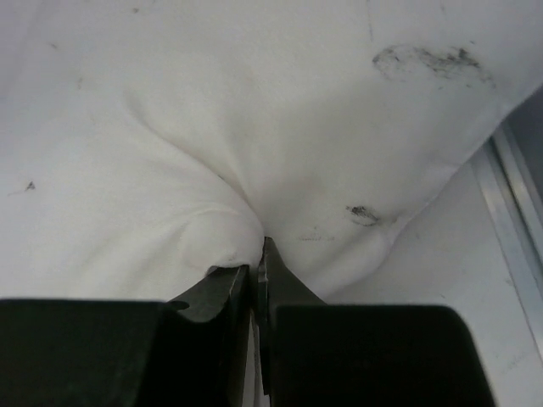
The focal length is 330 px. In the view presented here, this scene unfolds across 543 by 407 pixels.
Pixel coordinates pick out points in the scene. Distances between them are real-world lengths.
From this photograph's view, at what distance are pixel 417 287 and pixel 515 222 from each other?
93 millimetres

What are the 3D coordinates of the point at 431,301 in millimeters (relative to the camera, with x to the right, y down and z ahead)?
(121, 71, 253)

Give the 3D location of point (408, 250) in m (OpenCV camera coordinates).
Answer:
(0.107, 0.033, 0.264)

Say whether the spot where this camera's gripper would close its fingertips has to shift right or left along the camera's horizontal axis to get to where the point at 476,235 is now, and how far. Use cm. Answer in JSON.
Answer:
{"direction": "right", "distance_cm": 16.4}

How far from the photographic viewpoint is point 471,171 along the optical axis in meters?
0.266

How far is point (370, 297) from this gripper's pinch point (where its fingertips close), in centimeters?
15.0

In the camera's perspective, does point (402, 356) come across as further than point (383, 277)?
No

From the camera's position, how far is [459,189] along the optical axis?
26.5cm

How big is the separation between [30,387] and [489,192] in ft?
0.994

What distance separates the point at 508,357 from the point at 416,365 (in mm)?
275

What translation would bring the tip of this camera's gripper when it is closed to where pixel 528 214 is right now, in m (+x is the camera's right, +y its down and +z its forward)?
(0.208, -0.012, 0.113)

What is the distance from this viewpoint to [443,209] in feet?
0.867

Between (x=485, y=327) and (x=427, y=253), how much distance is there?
0.066 metres

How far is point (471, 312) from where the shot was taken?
0.247 m

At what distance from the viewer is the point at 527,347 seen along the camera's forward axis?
0.780 ft

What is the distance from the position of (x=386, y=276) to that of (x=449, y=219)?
2.64 inches

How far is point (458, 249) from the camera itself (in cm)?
25.7

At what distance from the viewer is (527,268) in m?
0.249

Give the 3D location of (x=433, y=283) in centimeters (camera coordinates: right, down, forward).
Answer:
(12.3, 5.8, 25.6)

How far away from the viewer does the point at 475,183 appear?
26.4cm

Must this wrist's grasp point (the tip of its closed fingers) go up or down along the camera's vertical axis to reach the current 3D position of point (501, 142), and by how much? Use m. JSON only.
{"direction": "up", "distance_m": 0.071}

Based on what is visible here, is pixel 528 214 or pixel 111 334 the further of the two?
pixel 528 214

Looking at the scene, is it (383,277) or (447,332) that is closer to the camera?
(447,332)

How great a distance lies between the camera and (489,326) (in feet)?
0.798
